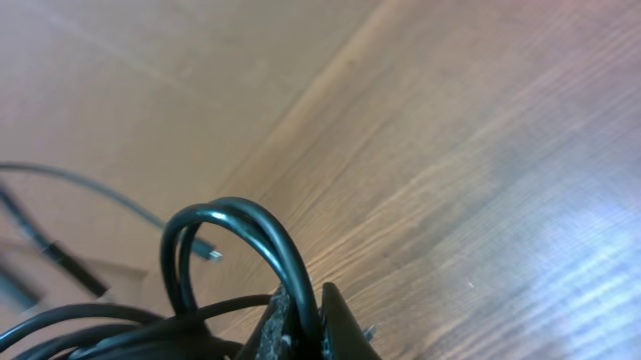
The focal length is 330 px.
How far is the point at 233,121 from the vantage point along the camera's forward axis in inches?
28.97

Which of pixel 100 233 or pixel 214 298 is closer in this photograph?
pixel 214 298

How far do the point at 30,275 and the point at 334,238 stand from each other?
936 millimetres

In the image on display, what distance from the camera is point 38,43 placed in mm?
556

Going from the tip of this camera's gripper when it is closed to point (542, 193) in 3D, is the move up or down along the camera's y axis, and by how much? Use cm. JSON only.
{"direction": "up", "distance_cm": 2.1}

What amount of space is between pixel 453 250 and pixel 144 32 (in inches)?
24.09

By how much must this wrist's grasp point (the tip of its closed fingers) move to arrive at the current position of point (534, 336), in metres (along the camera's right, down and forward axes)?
(0.176, 0.094, 0.167)

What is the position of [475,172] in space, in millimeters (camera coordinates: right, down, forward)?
(171, -7, 351)

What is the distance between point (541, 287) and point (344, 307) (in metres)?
0.273

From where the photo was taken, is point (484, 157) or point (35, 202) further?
point (35, 202)

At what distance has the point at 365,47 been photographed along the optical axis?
59.9 centimetres

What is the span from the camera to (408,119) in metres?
0.453

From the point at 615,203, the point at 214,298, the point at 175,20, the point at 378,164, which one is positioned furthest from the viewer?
the point at 214,298

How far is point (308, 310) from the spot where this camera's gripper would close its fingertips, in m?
0.019

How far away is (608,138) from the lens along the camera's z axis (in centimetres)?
27.3

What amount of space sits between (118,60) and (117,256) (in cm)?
65.0

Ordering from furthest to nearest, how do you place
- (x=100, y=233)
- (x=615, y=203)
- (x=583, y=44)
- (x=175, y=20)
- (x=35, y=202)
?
1. (x=100, y=233)
2. (x=35, y=202)
3. (x=175, y=20)
4. (x=583, y=44)
5. (x=615, y=203)

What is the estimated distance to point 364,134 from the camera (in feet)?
1.676

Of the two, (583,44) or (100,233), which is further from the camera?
(100,233)

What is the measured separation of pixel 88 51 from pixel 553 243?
2.438 ft

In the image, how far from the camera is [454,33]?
44.6cm

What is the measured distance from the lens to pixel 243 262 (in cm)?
63.9

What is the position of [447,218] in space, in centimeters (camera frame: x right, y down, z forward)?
(14.2, 4.4, 35.6)

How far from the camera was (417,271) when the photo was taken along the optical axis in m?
0.360

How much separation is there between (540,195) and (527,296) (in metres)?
0.092

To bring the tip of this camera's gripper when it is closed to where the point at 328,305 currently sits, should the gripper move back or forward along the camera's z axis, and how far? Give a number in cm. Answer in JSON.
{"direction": "back", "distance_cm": 2.0}

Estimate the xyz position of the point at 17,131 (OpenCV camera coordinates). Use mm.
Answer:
(-614, -96, 658)
